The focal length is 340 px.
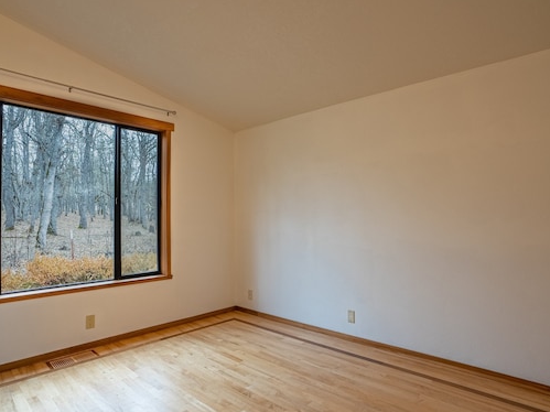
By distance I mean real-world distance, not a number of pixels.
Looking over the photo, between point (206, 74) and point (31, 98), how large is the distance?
154cm

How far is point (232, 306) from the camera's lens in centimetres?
467

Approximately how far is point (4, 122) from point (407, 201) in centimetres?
361

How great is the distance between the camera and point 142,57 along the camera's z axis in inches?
128

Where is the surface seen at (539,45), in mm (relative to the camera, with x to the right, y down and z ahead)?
(1859, -1124, 2436)

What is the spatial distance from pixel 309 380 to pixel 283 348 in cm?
68

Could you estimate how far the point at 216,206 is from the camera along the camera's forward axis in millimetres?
4507

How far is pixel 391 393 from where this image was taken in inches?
94.6

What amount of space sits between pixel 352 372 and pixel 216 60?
2.95 metres

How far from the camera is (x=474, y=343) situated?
2721 millimetres

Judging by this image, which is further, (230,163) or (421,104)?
(230,163)

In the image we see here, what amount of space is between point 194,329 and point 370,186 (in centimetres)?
247

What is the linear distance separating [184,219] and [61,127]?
5.11ft

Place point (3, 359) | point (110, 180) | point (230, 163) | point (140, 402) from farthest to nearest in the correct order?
point (230, 163) > point (110, 180) > point (3, 359) > point (140, 402)

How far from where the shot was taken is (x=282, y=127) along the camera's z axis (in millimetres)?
4177

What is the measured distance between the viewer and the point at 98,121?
358cm

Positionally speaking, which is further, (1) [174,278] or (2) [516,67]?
(1) [174,278]

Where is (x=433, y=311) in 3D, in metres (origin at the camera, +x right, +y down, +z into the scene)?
(1.37, 0.91, 2.94)

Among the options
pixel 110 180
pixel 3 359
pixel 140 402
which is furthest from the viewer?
pixel 110 180

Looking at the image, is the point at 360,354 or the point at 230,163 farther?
the point at 230,163

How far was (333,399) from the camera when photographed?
7.67 ft

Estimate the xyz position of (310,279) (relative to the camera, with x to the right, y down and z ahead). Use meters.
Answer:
(0.40, 0.83, 3.85)

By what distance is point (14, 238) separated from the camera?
3.01 metres
